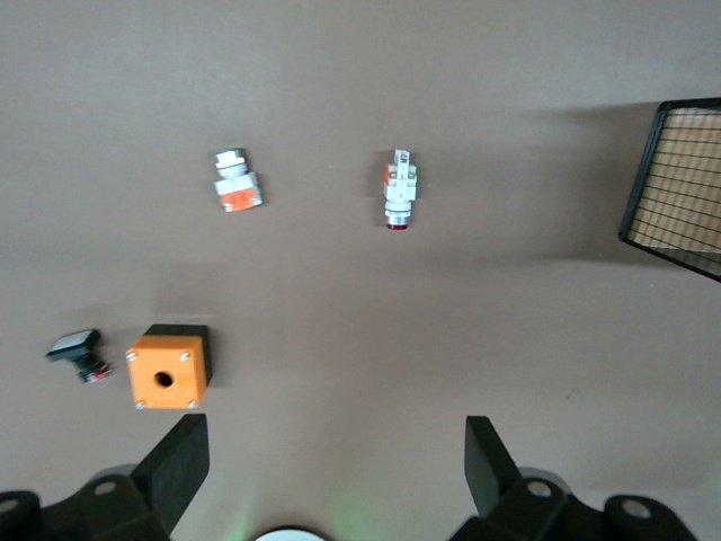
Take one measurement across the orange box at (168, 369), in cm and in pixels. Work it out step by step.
Actual span ≈ 9.8 cm
Edges: (168, 325), (168, 408)
Apparent span = 408 - 325 = 83 px
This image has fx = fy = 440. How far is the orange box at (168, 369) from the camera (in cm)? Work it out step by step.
Depth = focal length * actual span / apparent span = 440 * 9.8 / 83 = 52.0 cm
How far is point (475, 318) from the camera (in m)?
0.553
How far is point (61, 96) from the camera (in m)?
0.444
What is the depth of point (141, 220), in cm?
49.1
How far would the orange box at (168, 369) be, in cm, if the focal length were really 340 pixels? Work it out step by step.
Depth = focal length * actual span / apparent span = 340 * 9.8 / 83 = 40.1 cm
